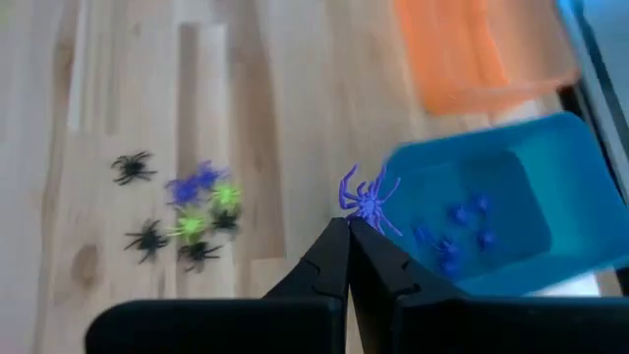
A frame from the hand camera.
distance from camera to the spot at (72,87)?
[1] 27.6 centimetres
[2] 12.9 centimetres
[1]
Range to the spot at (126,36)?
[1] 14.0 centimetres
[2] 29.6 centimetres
[2]
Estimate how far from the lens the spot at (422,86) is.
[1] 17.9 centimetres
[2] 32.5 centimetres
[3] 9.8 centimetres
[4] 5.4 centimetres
[2]
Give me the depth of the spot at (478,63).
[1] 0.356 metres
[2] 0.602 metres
[1]
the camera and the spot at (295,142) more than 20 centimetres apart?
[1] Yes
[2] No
[1]
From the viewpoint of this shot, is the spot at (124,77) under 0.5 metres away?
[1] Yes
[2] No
[1]
